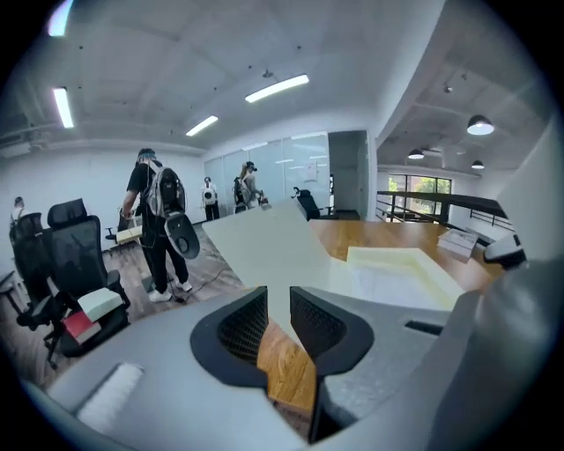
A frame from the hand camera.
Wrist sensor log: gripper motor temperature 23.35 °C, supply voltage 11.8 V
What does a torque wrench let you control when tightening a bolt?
How much torque is applied
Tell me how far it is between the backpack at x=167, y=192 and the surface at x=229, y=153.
Approximately 3.24m.
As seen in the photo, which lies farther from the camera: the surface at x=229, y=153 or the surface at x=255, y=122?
The surface at x=229, y=153.
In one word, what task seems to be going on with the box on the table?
Packing
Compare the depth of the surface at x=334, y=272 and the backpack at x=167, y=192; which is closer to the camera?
The surface at x=334, y=272.
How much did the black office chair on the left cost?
The photo can't tell me what the chair cost.
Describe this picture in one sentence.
A wide-angle view past a gripper's two black fingers shows a pale flat panel and an open shallow box on a wooden table, in a bright office with black chairs and several people.
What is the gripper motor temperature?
23.35 °C
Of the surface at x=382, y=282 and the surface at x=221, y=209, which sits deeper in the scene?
The surface at x=221, y=209.
